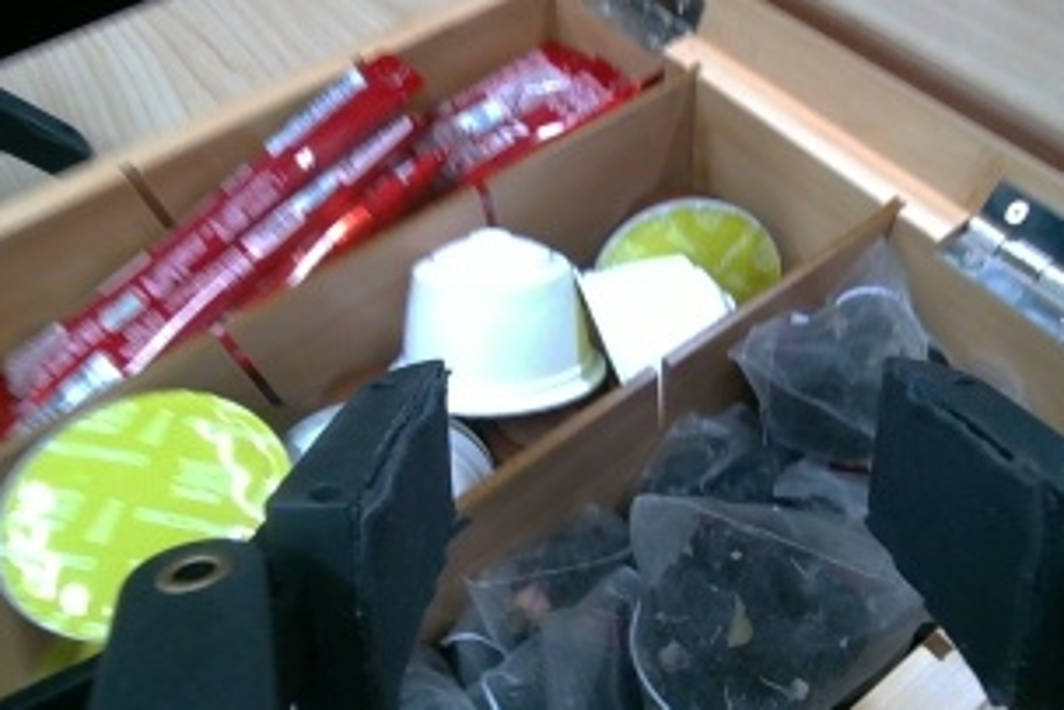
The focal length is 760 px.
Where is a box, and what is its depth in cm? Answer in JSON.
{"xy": [785, 120], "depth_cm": 19.2}
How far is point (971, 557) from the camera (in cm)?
7.7
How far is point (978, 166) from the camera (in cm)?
16.7
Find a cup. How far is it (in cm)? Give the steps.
Pixel: (498, 320)
Edges: (399, 357), (578, 298)
Apparent span = √((578 − 399)² + (357 − 298)²) = 188 px
Actual span ≈ 4.5 cm
Depth = focal length × actual span ÷ apparent span = 760 × 4.5 ÷ 188 = 18.2 cm
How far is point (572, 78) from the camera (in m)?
0.24
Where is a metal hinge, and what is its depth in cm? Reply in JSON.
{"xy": [1044, 267], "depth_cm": 16.0}
